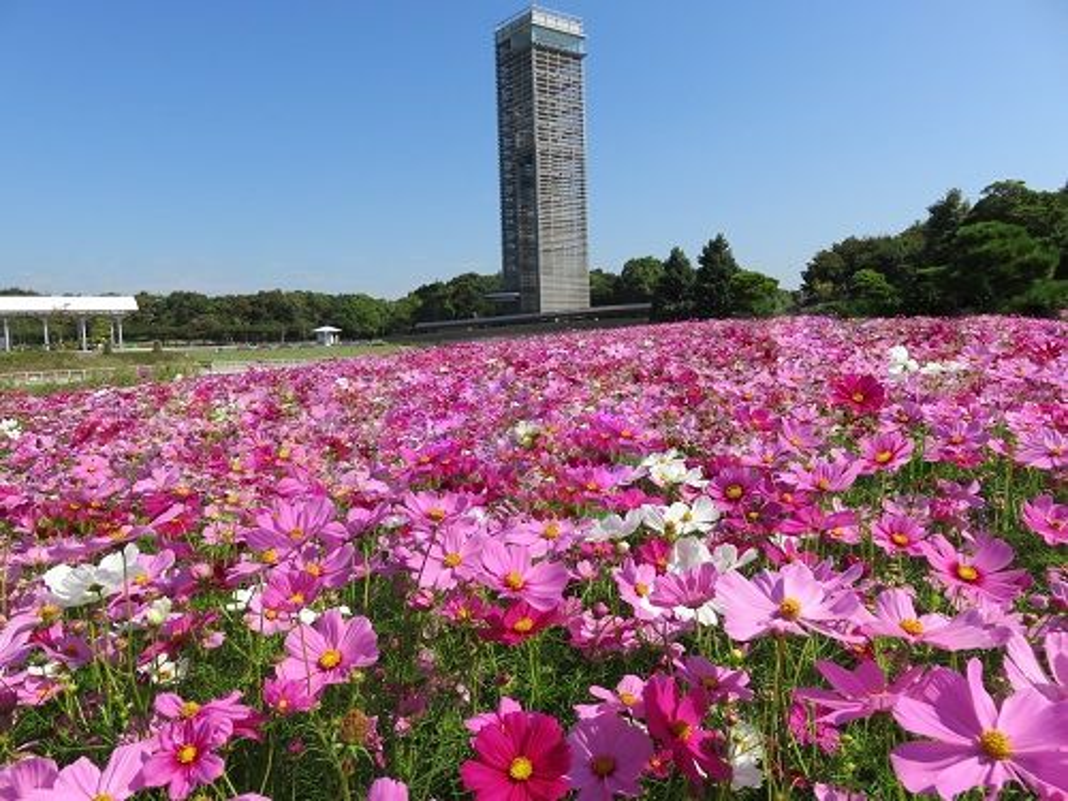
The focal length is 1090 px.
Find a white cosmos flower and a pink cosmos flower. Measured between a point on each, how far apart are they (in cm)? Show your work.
White cosmos flower: at (746, 757), depth ≈ 69.1 cm
Pink cosmos flower: at (787, 605), depth ≈ 68.6 cm
Gap across the image ≈ 10.0 cm
Depth gap = 69.1 - 68.6 = 0.5 cm
Distance = √(gap across the image² + depth gap²) = √(10.0² + 0.5²) = 10.0 cm
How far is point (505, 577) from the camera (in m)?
0.700
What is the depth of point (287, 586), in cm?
70.0
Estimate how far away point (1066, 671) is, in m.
0.682
